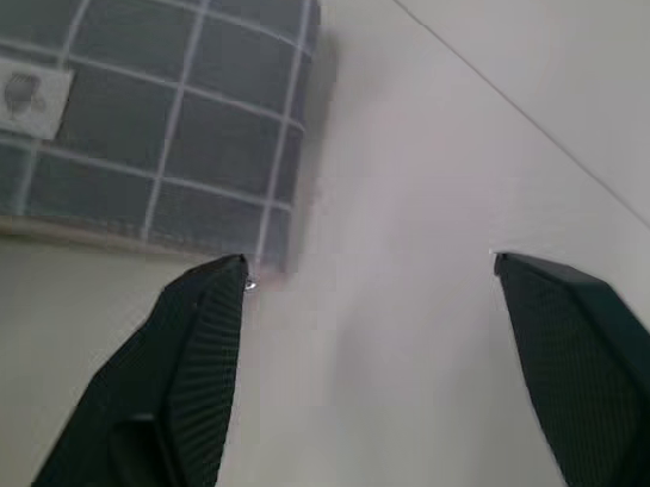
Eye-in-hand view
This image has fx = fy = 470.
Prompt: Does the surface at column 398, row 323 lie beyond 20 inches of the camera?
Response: No.

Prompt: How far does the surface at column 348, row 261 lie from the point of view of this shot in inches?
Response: Approx. 7.8 inches.

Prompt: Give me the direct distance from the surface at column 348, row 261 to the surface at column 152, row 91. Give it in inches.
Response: Approx. 4.1 inches.

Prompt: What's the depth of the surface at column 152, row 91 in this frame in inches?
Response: Approx. 7.1 inches.

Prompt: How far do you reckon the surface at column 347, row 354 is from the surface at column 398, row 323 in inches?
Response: Approx. 1.0 inches.

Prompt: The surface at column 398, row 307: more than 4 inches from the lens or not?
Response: Yes.

